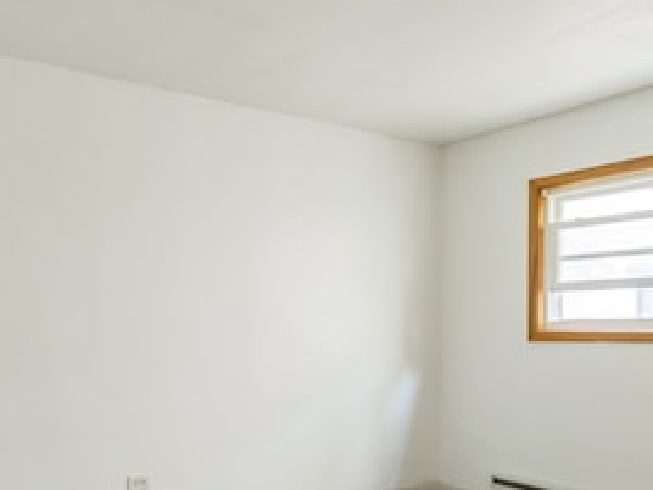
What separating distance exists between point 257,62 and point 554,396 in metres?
3.02

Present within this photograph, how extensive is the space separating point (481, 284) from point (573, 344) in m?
0.88

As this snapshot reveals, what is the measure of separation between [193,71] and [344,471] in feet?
9.66

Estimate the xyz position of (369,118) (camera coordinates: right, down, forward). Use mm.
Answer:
(249, -850, 4906)

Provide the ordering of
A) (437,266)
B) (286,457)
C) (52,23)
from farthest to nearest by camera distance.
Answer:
(437,266) → (286,457) → (52,23)

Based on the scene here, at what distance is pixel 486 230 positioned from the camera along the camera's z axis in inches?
211

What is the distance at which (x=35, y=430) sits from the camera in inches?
128

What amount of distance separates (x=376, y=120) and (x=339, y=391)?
1969mm

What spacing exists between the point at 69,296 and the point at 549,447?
3.44m

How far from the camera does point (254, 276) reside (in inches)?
173

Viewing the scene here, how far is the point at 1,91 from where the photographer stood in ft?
11.1

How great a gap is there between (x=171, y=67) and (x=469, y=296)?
295cm

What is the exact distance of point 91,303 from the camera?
3.58 m

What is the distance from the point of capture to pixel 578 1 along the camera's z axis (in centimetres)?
331

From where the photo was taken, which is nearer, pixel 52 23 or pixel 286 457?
pixel 52 23

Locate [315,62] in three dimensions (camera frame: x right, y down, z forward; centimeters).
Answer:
(-10, -97, 383)

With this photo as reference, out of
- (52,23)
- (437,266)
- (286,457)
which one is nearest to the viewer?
(52,23)

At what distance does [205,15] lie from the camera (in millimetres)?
3200

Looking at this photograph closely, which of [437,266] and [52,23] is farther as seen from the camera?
[437,266]

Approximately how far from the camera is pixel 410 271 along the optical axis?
538 centimetres

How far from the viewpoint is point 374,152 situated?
17.2ft

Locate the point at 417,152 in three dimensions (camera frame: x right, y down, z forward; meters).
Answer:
(0.67, -0.69, 5.58)
